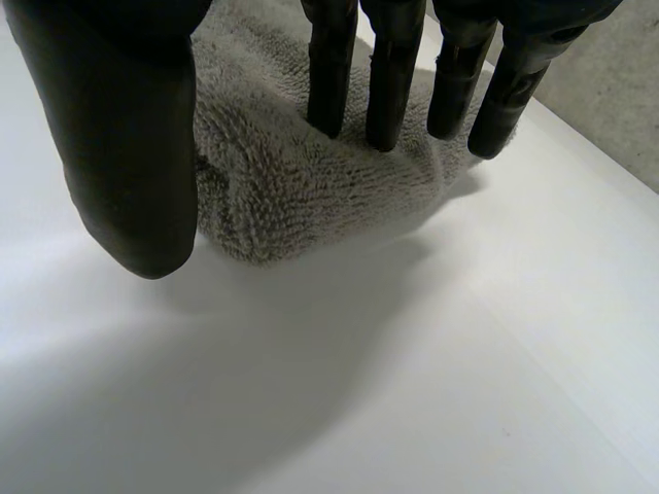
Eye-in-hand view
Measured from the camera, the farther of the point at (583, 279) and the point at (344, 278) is the point at (583, 279).
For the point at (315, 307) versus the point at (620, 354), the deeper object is the point at (620, 354).
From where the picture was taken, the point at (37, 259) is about 0.217 metres away.
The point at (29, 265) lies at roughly 0.214 metres from the camera.
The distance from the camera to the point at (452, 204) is 0.362 metres.
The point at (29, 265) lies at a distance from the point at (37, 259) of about 0.005 metres.
